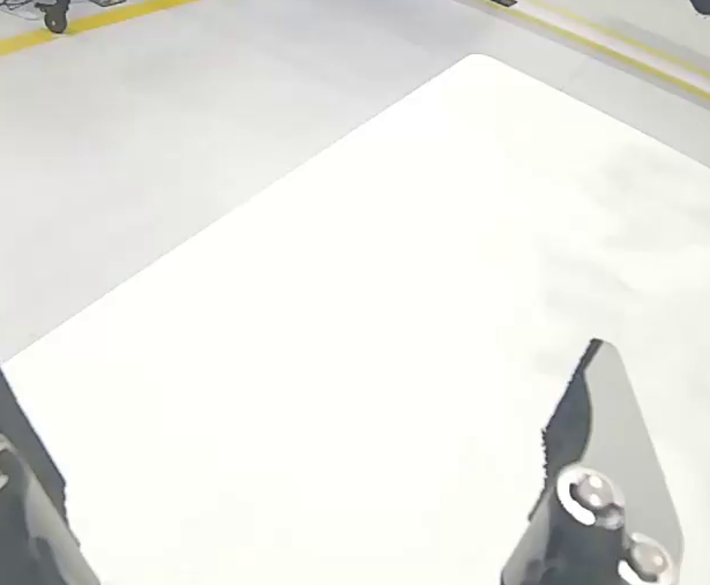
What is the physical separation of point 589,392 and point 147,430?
0.252 meters

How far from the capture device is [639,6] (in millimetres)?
2805

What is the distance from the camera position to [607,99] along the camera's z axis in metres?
2.518

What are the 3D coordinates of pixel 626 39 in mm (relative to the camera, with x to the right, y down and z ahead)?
(1359, -1268, 2912)

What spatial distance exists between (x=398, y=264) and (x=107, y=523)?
0.286 meters

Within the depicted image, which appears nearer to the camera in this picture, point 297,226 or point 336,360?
point 336,360

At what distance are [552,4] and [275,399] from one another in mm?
3275

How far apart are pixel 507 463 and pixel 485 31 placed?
2.818 metres

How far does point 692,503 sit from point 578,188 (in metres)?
0.352

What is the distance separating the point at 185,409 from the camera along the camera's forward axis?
1.017 ft

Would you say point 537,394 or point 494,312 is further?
point 494,312

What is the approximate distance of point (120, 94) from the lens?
65.56 inches

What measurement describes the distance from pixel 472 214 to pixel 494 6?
2.980 m

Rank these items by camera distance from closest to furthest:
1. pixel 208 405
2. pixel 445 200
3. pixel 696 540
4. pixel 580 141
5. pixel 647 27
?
1. pixel 208 405
2. pixel 696 540
3. pixel 445 200
4. pixel 580 141
5. pixel 647 27

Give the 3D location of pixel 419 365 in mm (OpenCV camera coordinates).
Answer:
(44, 50, 385)

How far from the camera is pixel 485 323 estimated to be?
0.434m

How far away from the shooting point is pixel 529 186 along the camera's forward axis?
0.592 meters

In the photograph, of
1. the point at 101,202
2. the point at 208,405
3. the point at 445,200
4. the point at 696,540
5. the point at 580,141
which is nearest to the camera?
the point at 208,405

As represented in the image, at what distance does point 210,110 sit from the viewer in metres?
1.724

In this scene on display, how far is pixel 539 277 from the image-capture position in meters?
0.491

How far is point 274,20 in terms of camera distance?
90.45 inches

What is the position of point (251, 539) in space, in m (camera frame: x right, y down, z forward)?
(-0.052, 0.125, 0.271)

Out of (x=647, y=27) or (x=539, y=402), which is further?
(x=647, y=27)
